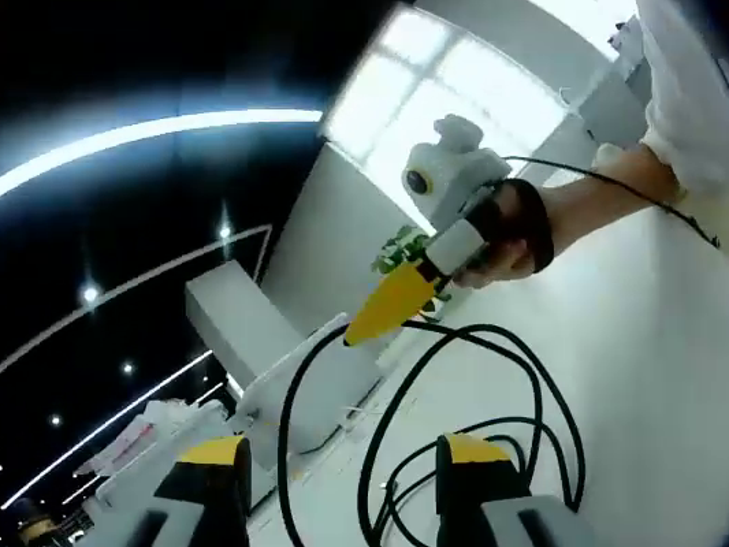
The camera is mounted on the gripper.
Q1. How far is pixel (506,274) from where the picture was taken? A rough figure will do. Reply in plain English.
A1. The distance from the camera to pixel (506,274) is 0.21 metres.

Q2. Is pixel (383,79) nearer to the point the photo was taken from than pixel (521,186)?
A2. Nope

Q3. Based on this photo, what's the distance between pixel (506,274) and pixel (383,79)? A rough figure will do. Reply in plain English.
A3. Straight-line distance, pixel (506,274) to pixel (383,79): 2.89 metres.

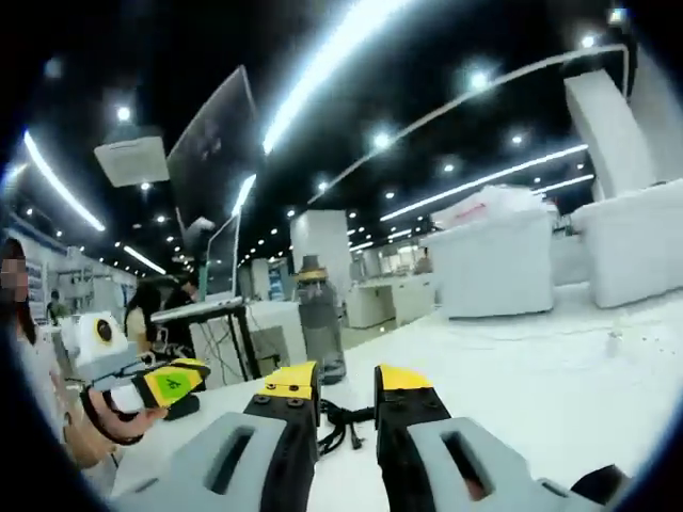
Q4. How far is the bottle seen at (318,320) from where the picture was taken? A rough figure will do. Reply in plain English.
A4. The distance from the camera to the bottle seen at (318,320) is 0.40 metres.

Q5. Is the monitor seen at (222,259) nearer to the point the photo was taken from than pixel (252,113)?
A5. Nope

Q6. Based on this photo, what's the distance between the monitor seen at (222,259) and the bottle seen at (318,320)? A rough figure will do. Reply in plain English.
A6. Straight-line distance, the monitor seen at (222,259) to the bottle seen at (318,320): 0.45 metres.

